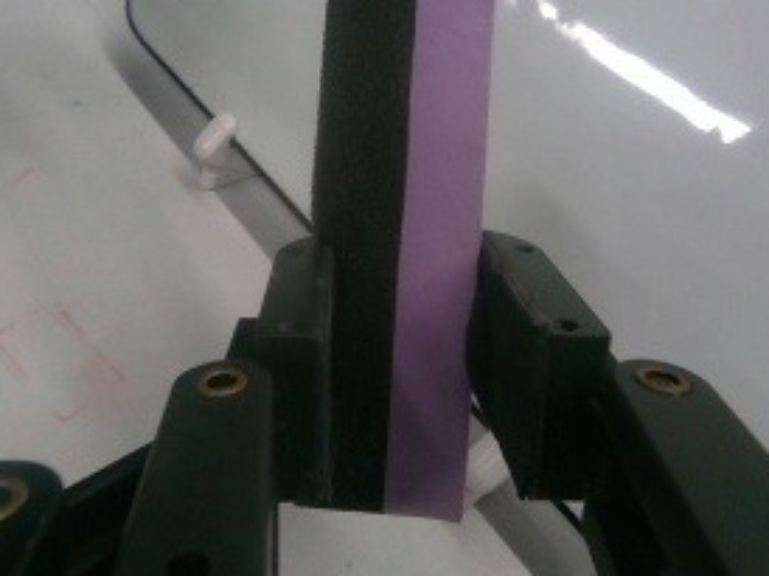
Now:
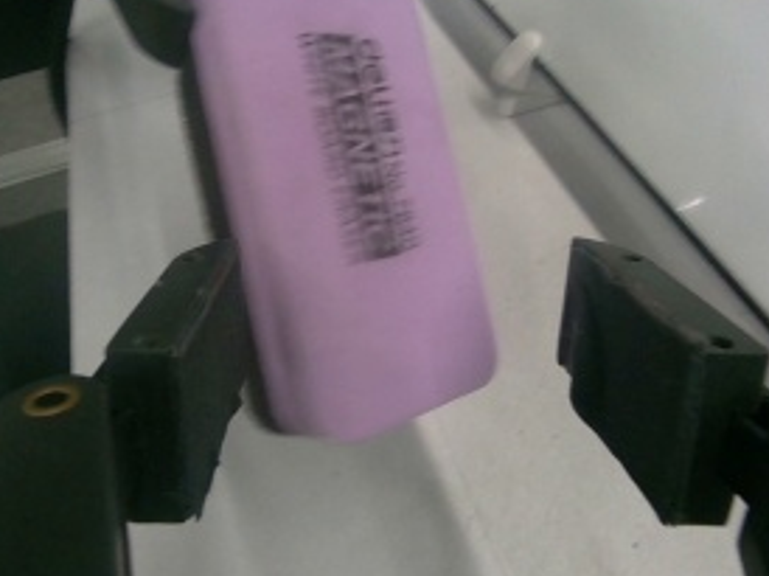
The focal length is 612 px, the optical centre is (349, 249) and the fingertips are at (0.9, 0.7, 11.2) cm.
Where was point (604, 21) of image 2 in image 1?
[287, 110]
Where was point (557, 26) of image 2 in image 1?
[248, 112]
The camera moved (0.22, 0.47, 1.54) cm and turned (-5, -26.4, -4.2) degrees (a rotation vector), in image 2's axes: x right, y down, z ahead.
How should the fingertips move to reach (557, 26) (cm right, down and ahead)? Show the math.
In image 1: (248, 112)
Lens distortion: small
With the camera's turn undone = (248, 112) rotated by (5, 26.4, 4.2) degrees = (551, 51)
Shift in y = 51 − 26 = 25 px
Pixels from centre = 51 − 249 = -198 px
Depth = (focal length × move down − pixels from centre × move ahead) / shift = (612 × 0.47 − (-198) × 1.54) / 25 = (287.64 − (-304.92)) / 25 = 592.56 / 25 = 23.7 cm
Right of the camera = (x − centre x) × depth / focal length = (557 − 349) × 23.7 / 612 = 8.1 cm
Down from the camera = (y − centre y) × depth / focal length = (26 − 249) × 23.7 / 612 = -8.6 cm
Offset = (right, down, depth) − fingertips = (8.1, -8.6, 23.7) − (0.9, 0.7, 11.2) = (7.2, -9.3, 12.5) cm
If I closed now, would that point be between the fingertips? no
